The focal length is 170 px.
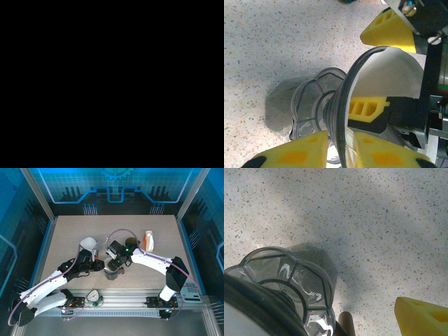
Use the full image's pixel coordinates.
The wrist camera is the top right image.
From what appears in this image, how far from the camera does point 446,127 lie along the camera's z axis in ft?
0.308

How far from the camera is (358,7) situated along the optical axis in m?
0.356

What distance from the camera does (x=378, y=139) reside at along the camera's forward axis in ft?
0.257

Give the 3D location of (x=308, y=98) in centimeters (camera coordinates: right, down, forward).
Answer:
(-2.6, 1.4, 16.1)

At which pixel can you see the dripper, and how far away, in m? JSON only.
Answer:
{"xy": [340, 105], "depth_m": 0.093}

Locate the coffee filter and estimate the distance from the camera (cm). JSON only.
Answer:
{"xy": [389, 77], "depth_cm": 14.1}

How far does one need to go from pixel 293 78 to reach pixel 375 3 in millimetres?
281

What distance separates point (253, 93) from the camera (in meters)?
0.221

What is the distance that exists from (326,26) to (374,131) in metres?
0.240

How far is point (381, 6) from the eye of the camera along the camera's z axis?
0.404 meters

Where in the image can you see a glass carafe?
(308, 105)

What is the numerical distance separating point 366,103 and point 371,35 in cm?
8.7

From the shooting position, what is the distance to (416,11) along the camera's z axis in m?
0.070

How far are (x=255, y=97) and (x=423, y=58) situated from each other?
1.524ft

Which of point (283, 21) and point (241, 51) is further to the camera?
point (283, 21)

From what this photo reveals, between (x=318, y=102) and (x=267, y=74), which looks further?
(x=267, y=74)

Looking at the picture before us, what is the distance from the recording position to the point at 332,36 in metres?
0.307

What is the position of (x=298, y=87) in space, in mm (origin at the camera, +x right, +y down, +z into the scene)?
(-37, 3, 166)

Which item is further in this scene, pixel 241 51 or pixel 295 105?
pixel 241 51

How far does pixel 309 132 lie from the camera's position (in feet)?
0.519
